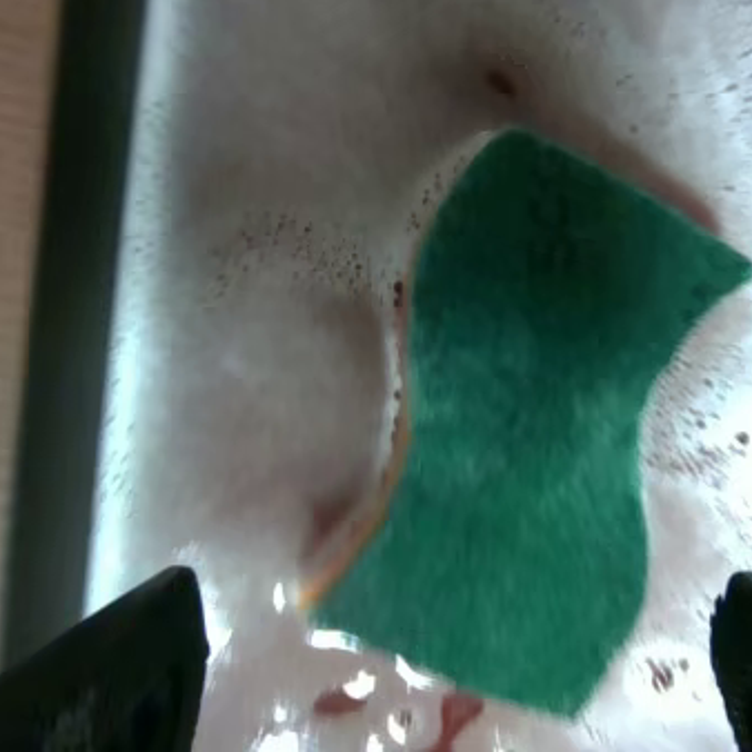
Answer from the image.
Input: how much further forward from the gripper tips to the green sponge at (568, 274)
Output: 3.1 in
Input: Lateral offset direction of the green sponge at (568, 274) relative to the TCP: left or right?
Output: right
